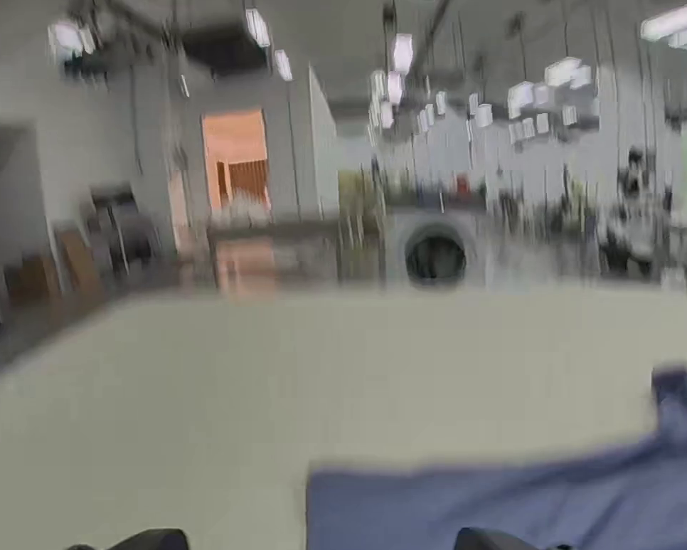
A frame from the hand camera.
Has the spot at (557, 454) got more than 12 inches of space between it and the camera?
Yep

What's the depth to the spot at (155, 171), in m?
Looks like 6.36 meters.

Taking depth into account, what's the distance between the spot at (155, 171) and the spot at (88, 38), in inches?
About 102 inches apart.

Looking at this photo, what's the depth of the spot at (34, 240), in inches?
It's roughly 178 inches from the lens.

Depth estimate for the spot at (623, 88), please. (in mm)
Close to 5748 millimeters.

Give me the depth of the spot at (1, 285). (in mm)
It's 4641 millimeters away.

